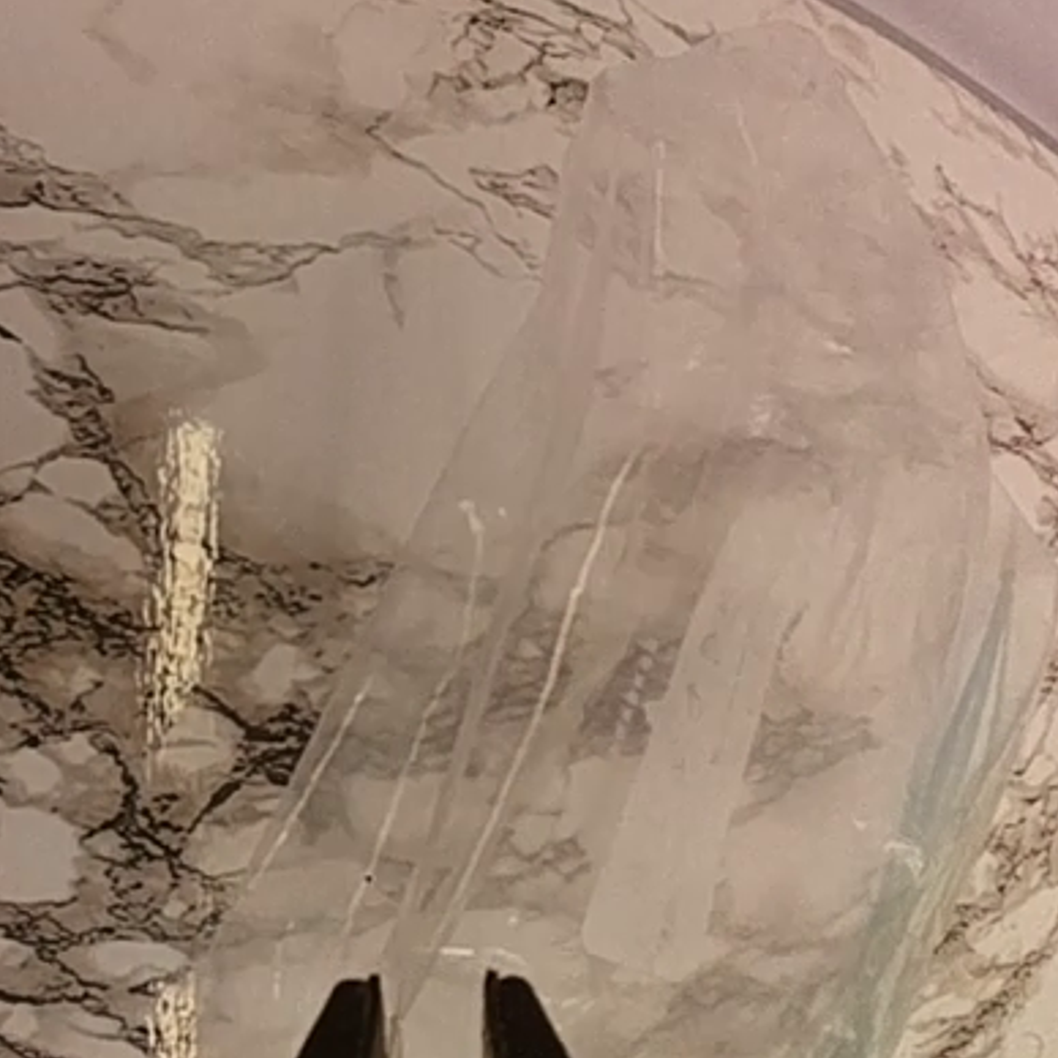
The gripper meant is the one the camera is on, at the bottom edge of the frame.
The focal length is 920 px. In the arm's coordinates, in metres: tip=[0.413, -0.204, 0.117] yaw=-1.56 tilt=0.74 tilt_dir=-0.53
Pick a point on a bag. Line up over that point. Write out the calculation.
Bag: at (737, 546)
Spot straight below the gripper: (229, 872)
Offset right in the image ≈ 0.148 m
Offset up in the image ≈ 0.080 m
Image right, in the arm's axes = (cos(yaw), sin(yaw)) = (cos(-1.56), sin(-1.56)) = (0.011, -1.000)
Image up, in the arm's axes = (-sin(yaw), cos(yaw)) = (1.000, 0.011)
Move = offset right * image right + offset up * image up = 0.148 * (0.011, -1.000) + 0.080 * (1.000, 0.011) = (0.082, -0.147) m
Goal = tip + move = (0.413, -0.204) + (0.082, -0.147) = (0.495, -0.351) m
Length of the move = sqrt(0.082^2 + (-0.147)^2) = 0.168 m
Lined up before the move (within 0.02 m)? 0.168 >= 0.02, so no
